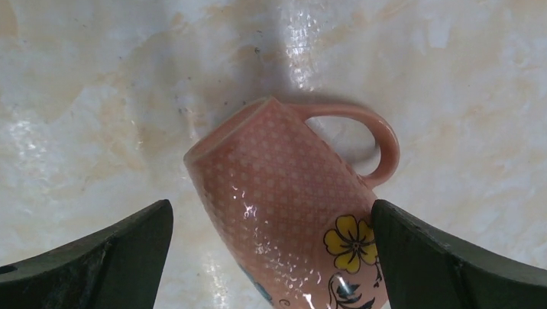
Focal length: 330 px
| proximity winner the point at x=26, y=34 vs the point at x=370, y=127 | the point at x=26, y=34 |
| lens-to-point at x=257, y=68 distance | 17.8 cm |
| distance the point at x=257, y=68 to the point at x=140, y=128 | 7.2 cm |
